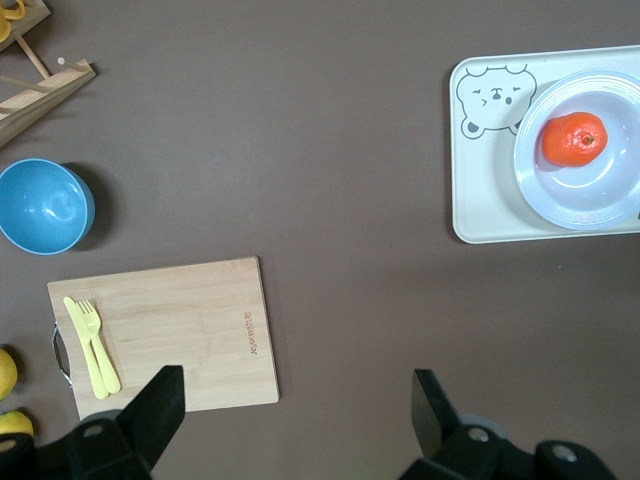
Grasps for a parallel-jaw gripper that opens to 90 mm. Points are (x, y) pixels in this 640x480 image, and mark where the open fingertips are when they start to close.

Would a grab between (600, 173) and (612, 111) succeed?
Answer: No

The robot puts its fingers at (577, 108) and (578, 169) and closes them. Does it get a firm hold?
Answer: Yes

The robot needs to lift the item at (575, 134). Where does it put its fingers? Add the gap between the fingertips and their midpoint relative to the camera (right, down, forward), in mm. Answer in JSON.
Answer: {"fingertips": [[566, 170], [582, 107]], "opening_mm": 87, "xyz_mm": [347, -145, 532]}

